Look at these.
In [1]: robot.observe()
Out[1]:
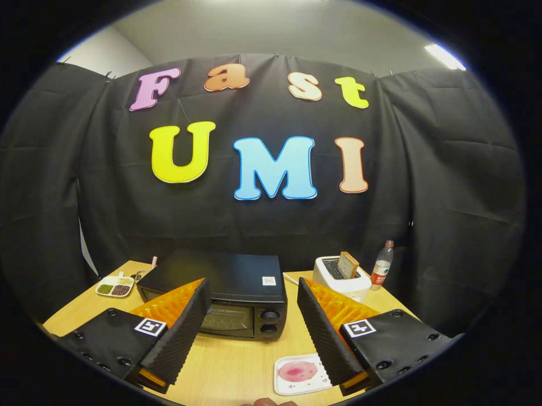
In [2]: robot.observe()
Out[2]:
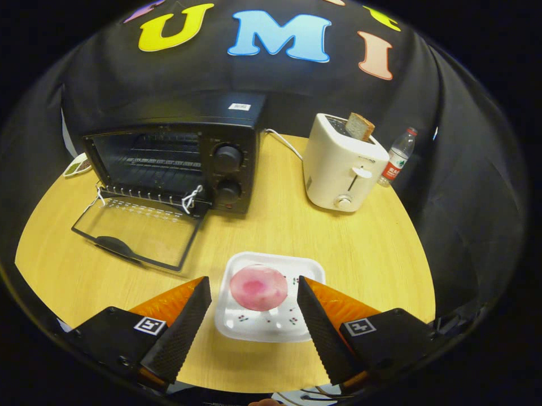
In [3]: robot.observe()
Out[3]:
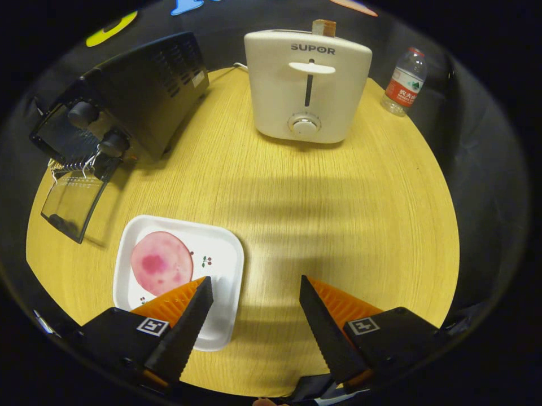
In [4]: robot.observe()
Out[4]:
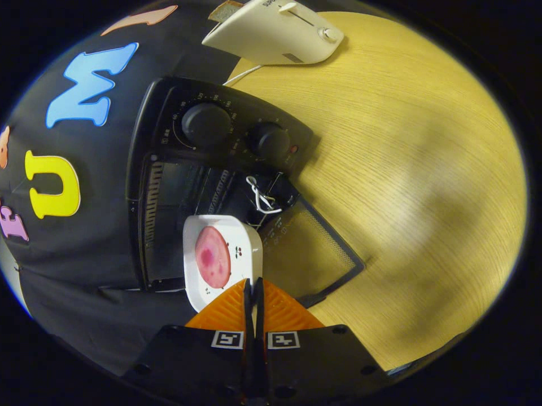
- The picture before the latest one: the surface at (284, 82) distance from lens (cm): 14.2
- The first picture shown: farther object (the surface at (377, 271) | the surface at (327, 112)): surface at (327, 112)
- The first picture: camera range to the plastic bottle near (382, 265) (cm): 53.2
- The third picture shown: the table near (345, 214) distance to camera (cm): 19.2
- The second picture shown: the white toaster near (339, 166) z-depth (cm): 30.0
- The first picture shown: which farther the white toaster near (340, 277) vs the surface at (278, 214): surface at (278, 214)
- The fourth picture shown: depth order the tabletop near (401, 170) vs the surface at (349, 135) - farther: surface at (349, 135)
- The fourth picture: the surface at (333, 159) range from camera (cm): 21.0
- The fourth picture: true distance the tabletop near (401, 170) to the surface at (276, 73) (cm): 30.8
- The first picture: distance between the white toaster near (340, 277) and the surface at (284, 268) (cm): 43.4
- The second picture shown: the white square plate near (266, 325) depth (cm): 20.1
